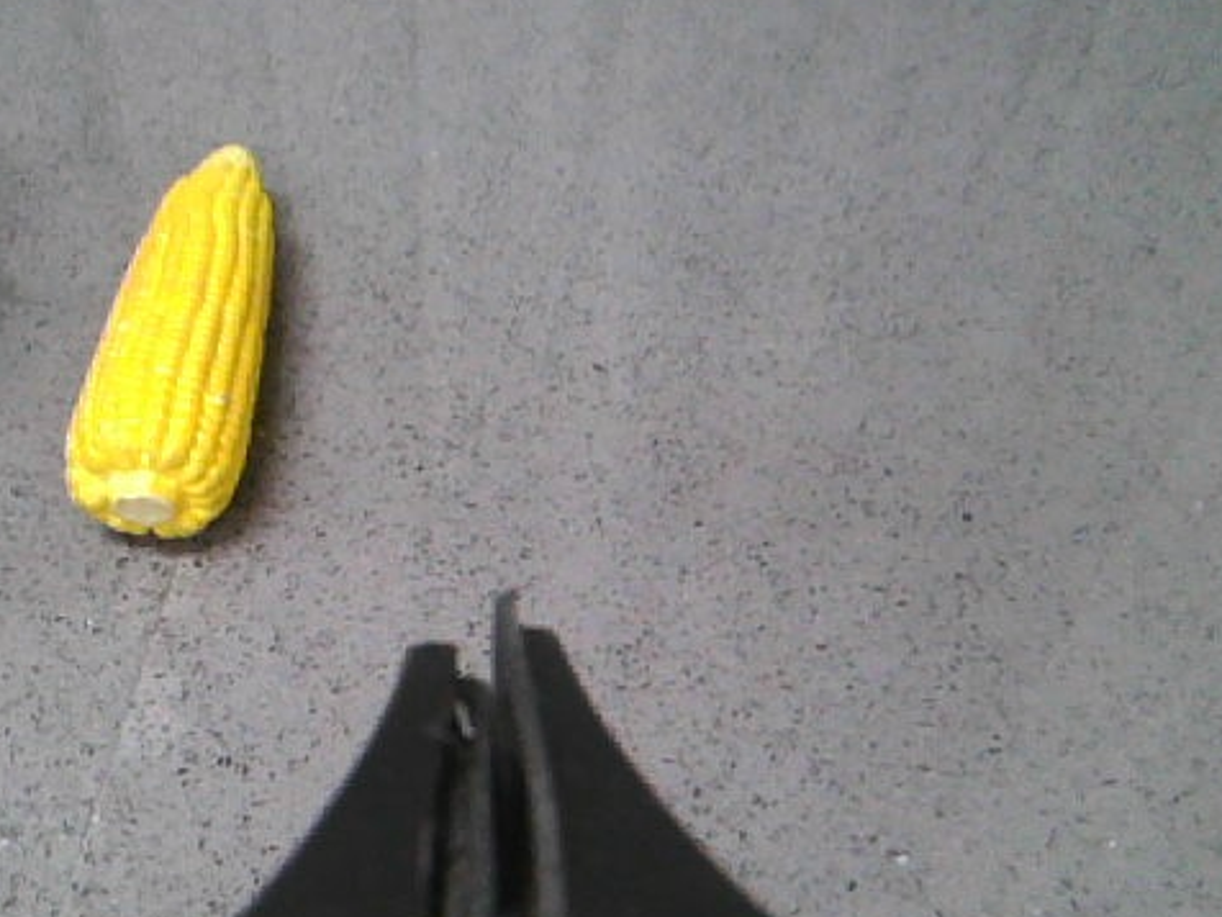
To grasp the corn at <165, 407>, the gripper must open about 4.7 cm.
